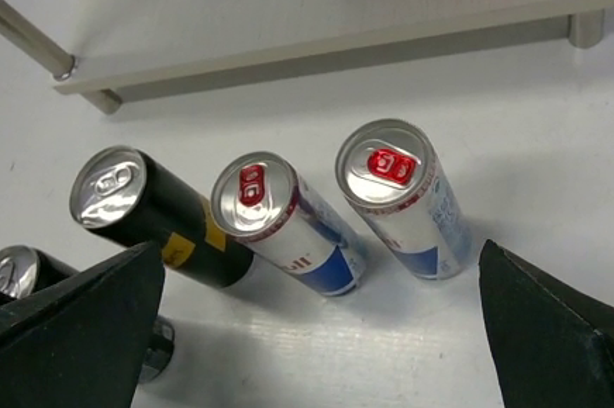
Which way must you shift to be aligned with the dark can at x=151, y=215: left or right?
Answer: left
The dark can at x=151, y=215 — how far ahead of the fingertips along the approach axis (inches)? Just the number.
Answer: 4.6
